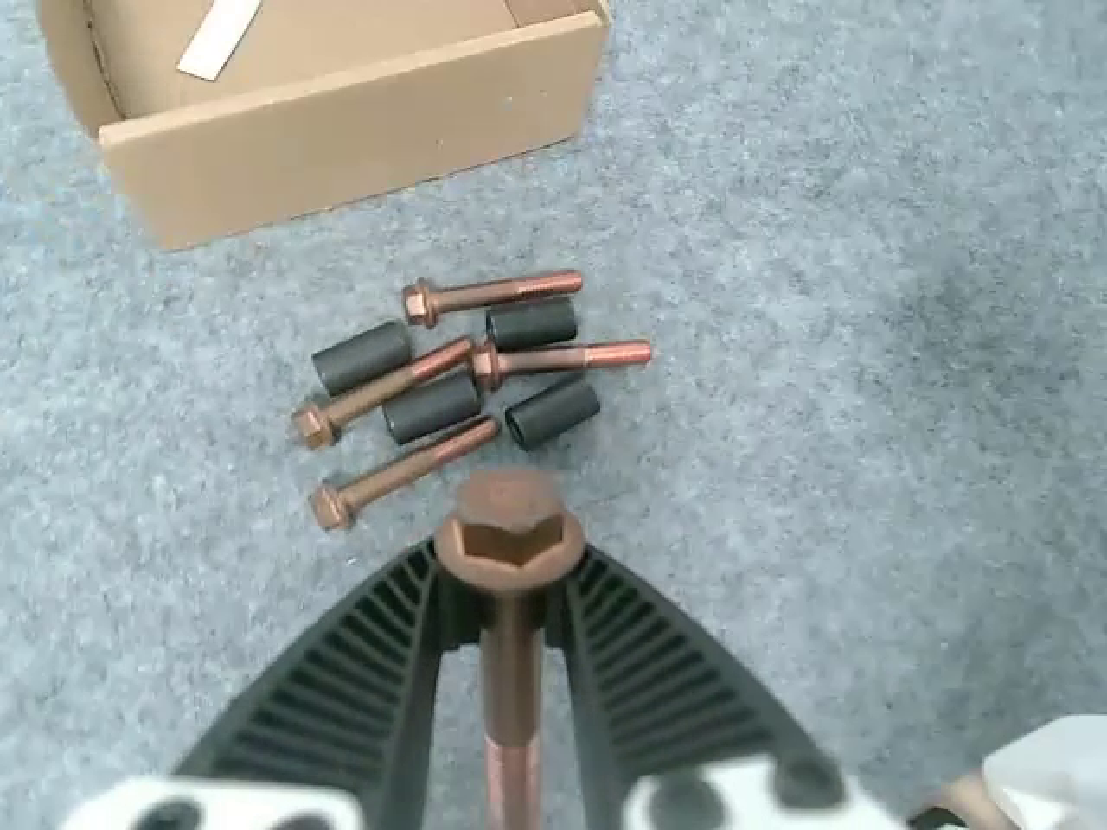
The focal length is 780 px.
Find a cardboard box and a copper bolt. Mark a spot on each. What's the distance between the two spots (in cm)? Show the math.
Cardboard box: pixel (343, 99), depth ~ 27.9 cm
Copper bolt: pixel (317, 422), depth ~ 28.2 cm
Difference across the image ~ 11.6 cm
Depth difference = 28.2 - 27.9 = 0.3 cm
Distance = sqrt(difference across the image**2 + depth difference**2) = sqrt(11.6**2 + 0.3**2) = 11.6 cm
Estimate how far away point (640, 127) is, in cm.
36.8
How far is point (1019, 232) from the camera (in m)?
0.373
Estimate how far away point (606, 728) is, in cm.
8.7
